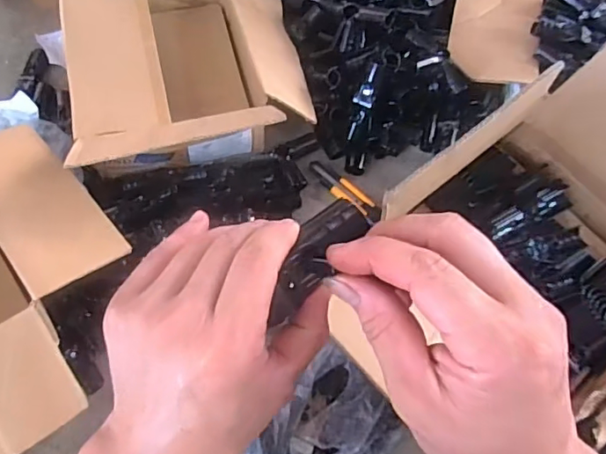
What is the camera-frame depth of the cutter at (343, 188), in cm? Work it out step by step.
Opposite edges: (308, 165), (375, 211)
Physical size parallel to the image plane: about 12.9 cm
Apparent size = sqrt((375 - 308)^2 + (211 - 165)^2) = 81 px
Focal length: about 540 px
Distance = focal length * physical size / apparent size = 540 * 12.9 / 81 = 86.0 cm
